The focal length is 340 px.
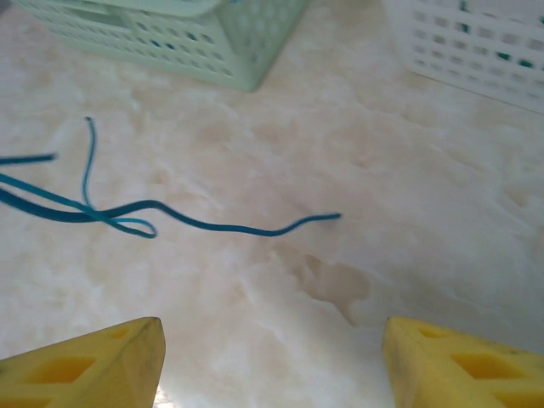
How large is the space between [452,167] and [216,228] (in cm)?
14.8

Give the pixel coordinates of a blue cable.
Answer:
(212, 225)

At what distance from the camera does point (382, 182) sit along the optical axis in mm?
202

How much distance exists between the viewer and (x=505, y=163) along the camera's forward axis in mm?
187

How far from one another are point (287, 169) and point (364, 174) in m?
0.049

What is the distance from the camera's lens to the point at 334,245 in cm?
19.5

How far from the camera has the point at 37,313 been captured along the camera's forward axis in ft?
0.751

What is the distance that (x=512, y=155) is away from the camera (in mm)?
188

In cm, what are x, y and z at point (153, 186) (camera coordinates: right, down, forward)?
(-8.7, -1.5, 24.5)

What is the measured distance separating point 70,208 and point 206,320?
147 millimetres

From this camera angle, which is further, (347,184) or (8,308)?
(8,308)

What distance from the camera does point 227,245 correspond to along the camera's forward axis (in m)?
0.212

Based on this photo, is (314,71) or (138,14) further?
(314,71)

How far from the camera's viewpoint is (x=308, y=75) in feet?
0.812

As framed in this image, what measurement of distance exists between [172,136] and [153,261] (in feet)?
0.322

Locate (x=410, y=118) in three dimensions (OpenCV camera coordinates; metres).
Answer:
(0.088, -0.057, 0.213)

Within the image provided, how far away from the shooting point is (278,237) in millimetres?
205

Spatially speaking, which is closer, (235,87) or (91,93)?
(235,87)
